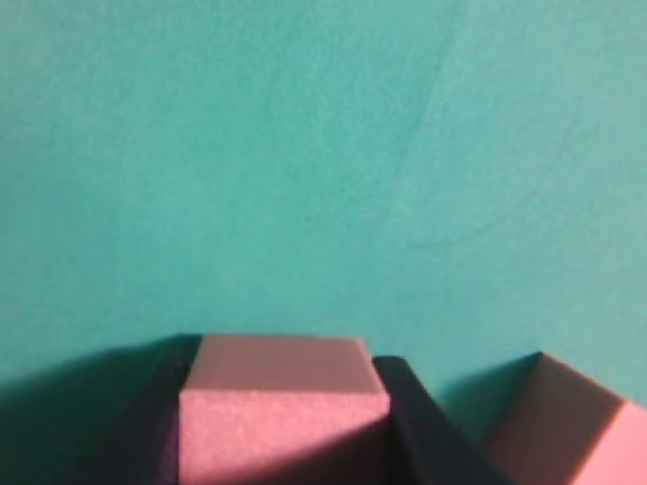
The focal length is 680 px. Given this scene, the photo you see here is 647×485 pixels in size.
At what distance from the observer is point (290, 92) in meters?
0.133

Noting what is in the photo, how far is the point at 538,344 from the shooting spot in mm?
146

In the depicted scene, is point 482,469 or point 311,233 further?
point 311,233

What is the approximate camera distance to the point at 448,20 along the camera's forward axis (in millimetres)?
135

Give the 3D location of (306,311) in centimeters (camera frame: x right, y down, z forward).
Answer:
(-0.3, 1.4, 13.9)

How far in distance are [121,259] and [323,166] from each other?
1.74 inches

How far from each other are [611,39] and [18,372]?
0.136m

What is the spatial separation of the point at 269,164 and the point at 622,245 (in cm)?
7.5

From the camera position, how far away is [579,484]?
0.404 feet

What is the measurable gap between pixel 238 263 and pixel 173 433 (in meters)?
0.048

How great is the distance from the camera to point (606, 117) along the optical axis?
0.141 metres

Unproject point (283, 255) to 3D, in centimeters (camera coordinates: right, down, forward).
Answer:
(-0.8, 0.3, 13.7)

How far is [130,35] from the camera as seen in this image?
0.129 meters

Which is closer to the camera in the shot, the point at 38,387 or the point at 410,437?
the point at 410,437

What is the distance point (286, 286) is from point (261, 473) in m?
0.046

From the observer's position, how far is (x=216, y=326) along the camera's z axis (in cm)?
13.7

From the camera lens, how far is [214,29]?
0.427ft

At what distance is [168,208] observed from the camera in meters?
0.133

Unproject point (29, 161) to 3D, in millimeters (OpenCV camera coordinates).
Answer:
(-57, -16, 129)

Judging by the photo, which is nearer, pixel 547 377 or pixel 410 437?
pixel 410 437

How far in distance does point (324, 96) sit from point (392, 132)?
1.5 cm
